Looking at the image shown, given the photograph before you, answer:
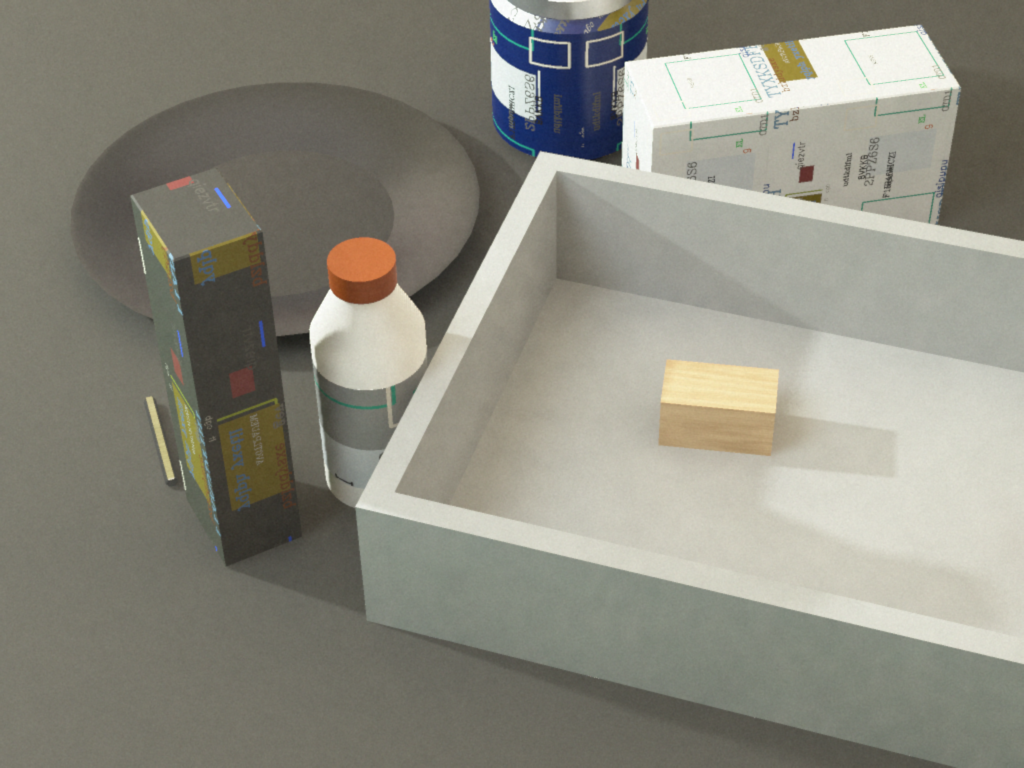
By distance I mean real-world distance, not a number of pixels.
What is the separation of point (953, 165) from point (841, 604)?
1.344ft

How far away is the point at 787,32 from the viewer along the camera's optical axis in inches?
48.24

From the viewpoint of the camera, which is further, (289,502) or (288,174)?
(288,174)

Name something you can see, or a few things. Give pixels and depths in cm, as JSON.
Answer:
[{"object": "bottle", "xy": [363, 361], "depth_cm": 87.3}, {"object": "block", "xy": [718, 407], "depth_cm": 94.0}]

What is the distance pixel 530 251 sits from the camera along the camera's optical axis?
98.7 cm

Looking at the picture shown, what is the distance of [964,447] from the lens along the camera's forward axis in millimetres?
959

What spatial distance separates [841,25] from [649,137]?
0.272 m

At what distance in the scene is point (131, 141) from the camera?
112.5 cm

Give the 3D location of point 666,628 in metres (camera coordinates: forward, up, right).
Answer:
(0.827, -0.102, 0.065)

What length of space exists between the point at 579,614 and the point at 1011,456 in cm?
24.9

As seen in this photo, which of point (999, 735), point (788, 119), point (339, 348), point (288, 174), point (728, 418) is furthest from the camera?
point (288, 174)

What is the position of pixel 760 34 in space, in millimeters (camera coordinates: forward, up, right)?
(1224, 216, 154)

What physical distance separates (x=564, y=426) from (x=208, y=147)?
0.300 meters

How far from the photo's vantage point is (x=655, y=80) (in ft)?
3.385

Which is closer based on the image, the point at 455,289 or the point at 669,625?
the point at 669,625

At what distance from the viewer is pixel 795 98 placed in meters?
1.018

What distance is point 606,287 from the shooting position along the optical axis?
1.048 m

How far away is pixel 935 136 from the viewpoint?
41.07 inches
